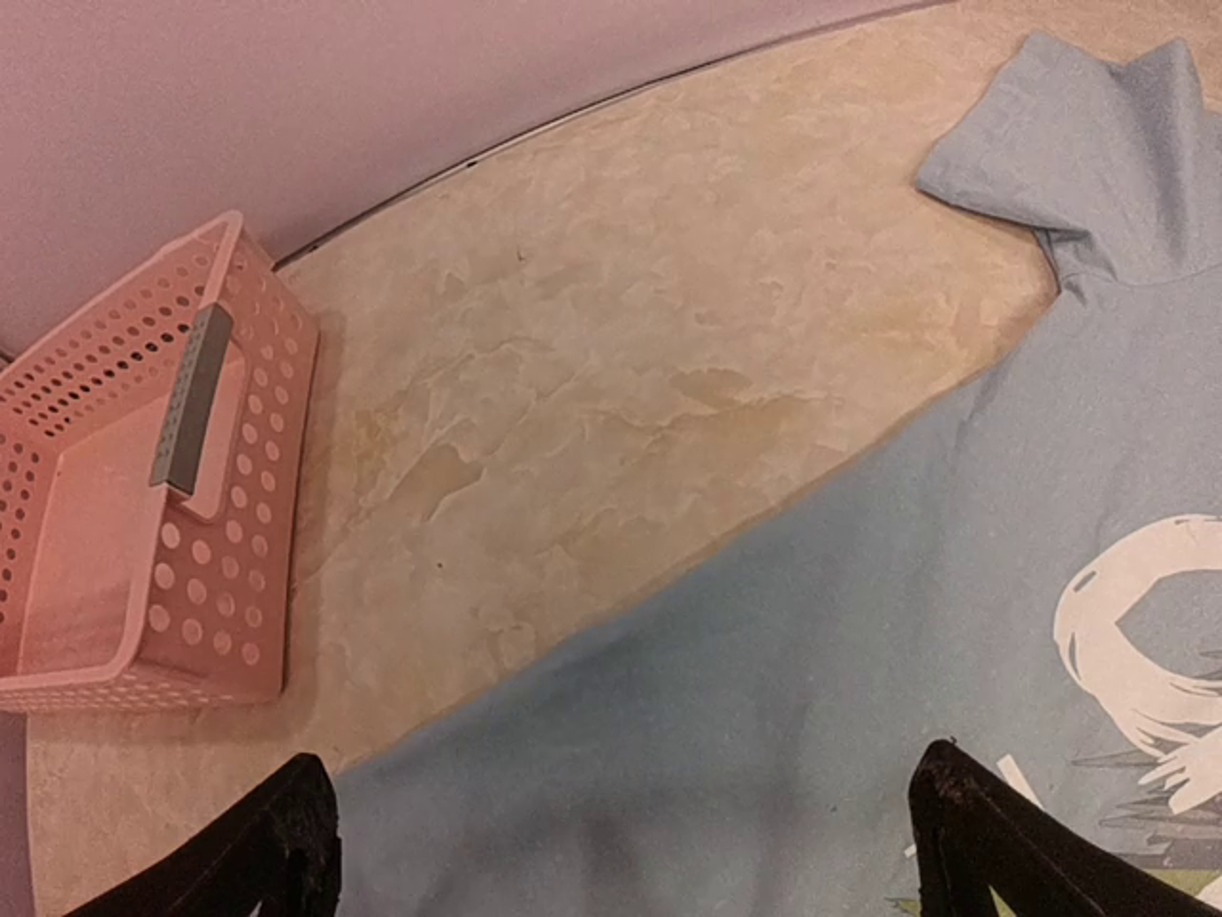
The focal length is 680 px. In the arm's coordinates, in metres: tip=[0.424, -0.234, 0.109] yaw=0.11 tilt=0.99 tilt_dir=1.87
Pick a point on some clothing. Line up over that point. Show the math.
Clothing: pixel (711, 753)
Going straight down, the gripper lands at: (717, 795)
Gap right in the picture ≈ -0.001 m
Gap up in the picture ≈ 0.012 m
Picture right, in the arm's axes = (cos(yaw), sin(yaw)) = (cos(0.11), sin(0.11)) = (0.994, 0.110)
Picture up, in the arm's axes = (-sin(yaw), cos(yaw)) = (-0.110, 0.994)
Move = gap right × picture right + gap up × picture up = -0.001 × (0.994, 0.110) + 0.012 × (-0.110, 0.994) = (-0.002, 0.012) m
New position = tip + move = (0.424, -0.234) + (-0.002, 0.012) = (0.422, -0.222) m
Length of the move = √((-0.002)² + 0.012²) = 0.012 m
Lined up before the move (within 0.02 m)? 0.012 < 0.02, so yes
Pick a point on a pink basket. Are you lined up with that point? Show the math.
Pink basket: pixel (142, 583)
Going straight down, the gripper lands at: (717, 795)
Gap right in the picture ≈ -0.156 m
Gap up in the picture ≈ 0.050 m
Picture right, in the arm's axes = (cos(yaw), sin(yaw)) = (cos(0.11), sin(0.11)) = (0.994, 0.110)
Picture up, in the arm's axes = (-sin(yaw), cos(yaw)) = (-0.110, 0.994)
Move = gap right × picture right + gap up × picture up = -0.156 × (0.994, 0.110) + 0.050 × (-0.110, 0.994) = (-0.161, 0.033) m
New position = tip + move = (0.424, -0.234) + (-0.161, 0.033) = (0.263, -0.201) m
Length of the move = √((-0.161)² + 0.033²) = 0.164 m
Lined up (within 0.02 m)? 0.164 ≥ 0.02, so no
